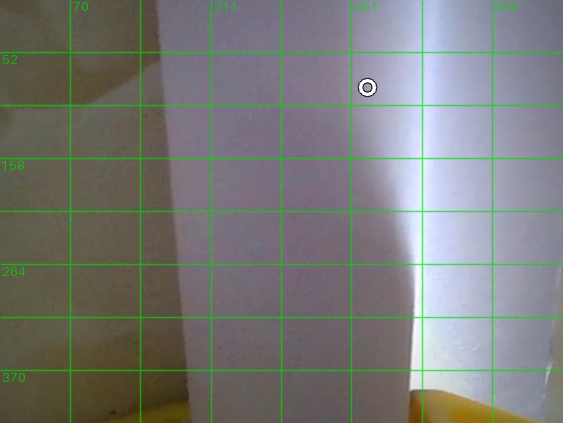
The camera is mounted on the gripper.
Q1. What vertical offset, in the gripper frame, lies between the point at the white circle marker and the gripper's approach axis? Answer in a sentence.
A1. Moving 54 millimetres up aligns it.

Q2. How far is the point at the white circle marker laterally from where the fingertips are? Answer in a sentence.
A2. It comes to 5 millimetres to the right.

